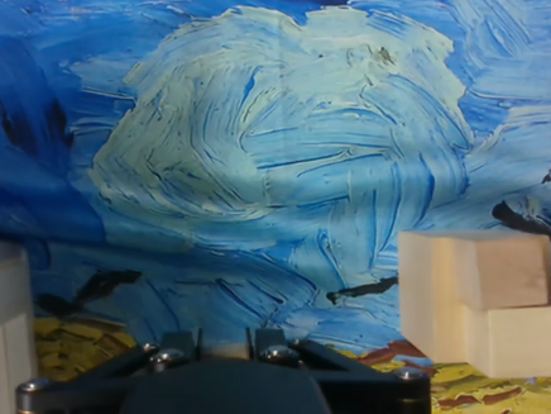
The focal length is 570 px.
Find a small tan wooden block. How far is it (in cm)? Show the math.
Location: (512, 351)
Endpoints: (509, 309), (509, 377)
Size in pixels = 377 - 309 = 68 px
True size ≈ 3.1 cm
Distance = focal length × true size / size in pixels = 570 × 3.1 / 68 = 26.0 cm
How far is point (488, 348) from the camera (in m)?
0.25
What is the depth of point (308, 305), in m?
0.33
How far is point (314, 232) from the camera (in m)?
0.33
